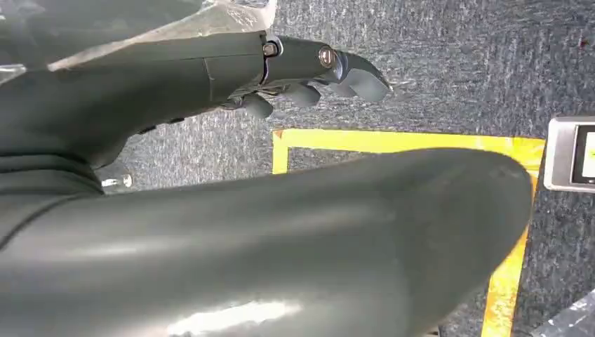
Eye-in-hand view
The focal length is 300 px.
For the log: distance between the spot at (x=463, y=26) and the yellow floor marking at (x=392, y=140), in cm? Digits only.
22.7
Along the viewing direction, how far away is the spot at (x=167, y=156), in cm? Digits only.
95.6
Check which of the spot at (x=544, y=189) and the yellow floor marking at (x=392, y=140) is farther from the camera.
yellow floor marking at (x=392, y=140)
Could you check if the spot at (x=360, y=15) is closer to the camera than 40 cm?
no
